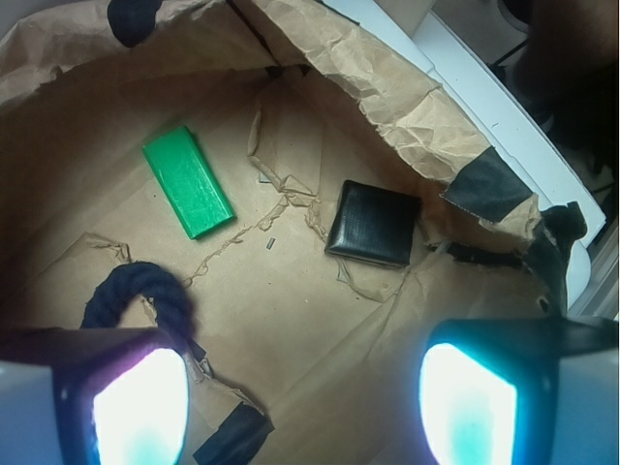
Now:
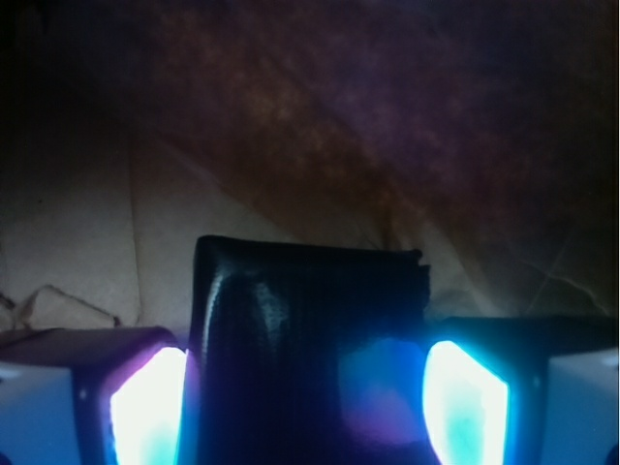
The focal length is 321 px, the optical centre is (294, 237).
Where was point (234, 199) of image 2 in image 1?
[359, 159]
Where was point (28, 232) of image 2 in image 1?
[286, 155]
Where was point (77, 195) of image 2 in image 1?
[303, 145]
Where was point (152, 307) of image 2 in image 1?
[322, 191]
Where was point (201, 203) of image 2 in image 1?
[346, 158]
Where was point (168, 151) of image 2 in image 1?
[338, 135]
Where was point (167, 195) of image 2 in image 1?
[334, 152]
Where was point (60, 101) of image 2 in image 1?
[301, 104]
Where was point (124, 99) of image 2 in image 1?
[325, 109]
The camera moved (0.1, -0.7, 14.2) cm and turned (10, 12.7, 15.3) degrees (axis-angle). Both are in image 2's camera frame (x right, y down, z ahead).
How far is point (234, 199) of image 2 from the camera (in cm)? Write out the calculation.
In image 1: (359, 159)
Lens distortion: small
Corrected for the turn = (359, 159) rotated by (-10, -12.7, -15.3) degrees = (272, 212)
Parallax in x = 272 - 234 = 38 px
Pixels from centre = 272 - 294 = -22 px
Depth = (focal length * move right - pixels from centre * move ahead) / parallax = (321 * 0.1 - (-22) * 14.2) / 38 = (32.1 - (-312.4)) / 38 = 344.5 / 38 = 9.1 cm
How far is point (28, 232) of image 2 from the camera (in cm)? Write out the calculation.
In image 1: (286, 155)
Lens distortion: too large to triangulate
Estimated depth: about 7.1 cm
